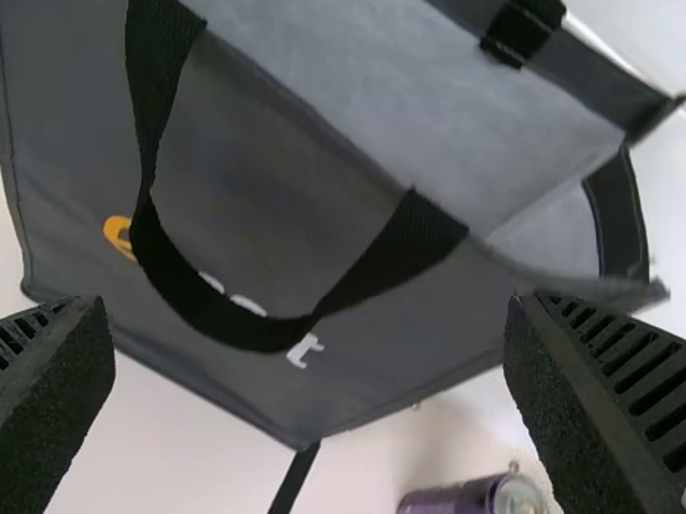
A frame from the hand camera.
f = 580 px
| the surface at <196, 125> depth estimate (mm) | 235 |
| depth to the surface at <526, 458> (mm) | 655 |
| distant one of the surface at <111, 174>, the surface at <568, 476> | surface at <111, 174> |
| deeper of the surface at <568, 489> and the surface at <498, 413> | surface at <498, 413> |
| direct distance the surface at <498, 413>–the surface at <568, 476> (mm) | 565 |
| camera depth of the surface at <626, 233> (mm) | 228 |
